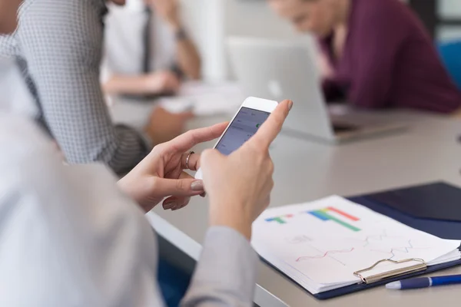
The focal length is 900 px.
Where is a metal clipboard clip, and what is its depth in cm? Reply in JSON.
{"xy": [393, 272], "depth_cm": 98.6}
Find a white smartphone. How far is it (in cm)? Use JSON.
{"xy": [243, 125], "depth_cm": 99.3}
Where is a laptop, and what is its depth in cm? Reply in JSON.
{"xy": [298, 87], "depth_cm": 165.2}
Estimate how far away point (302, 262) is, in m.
1.02
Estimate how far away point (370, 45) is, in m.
2.00
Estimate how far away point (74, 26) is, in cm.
129.4
